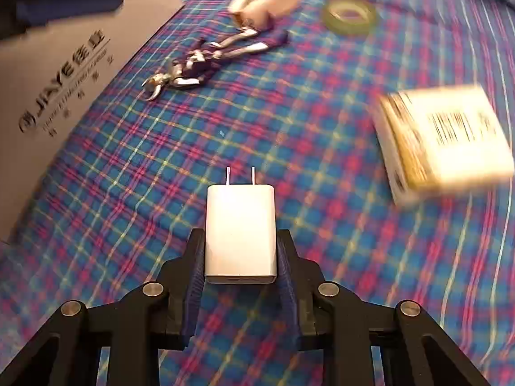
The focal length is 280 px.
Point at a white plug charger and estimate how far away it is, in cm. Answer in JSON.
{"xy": [239, 220], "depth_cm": 11.4}
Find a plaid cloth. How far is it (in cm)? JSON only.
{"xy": [329, 265], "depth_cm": 11.9}
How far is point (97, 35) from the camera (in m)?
0.196
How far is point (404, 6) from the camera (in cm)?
18.3
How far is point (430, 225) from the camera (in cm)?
11.1
